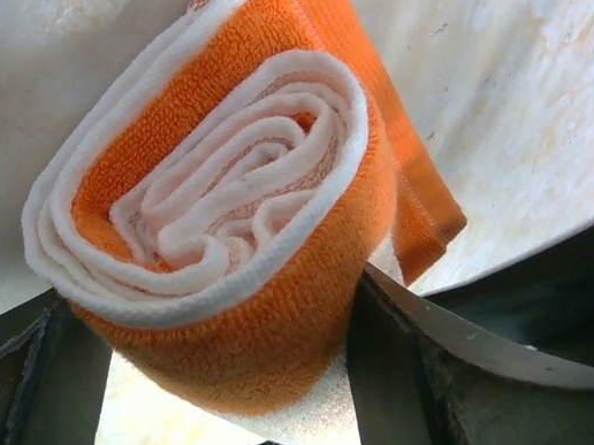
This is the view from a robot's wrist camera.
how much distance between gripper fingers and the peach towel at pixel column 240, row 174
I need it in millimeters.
38 millimeters.
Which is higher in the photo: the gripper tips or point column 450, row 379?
The gripper tips.
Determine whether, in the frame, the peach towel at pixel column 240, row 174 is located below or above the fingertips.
Above.
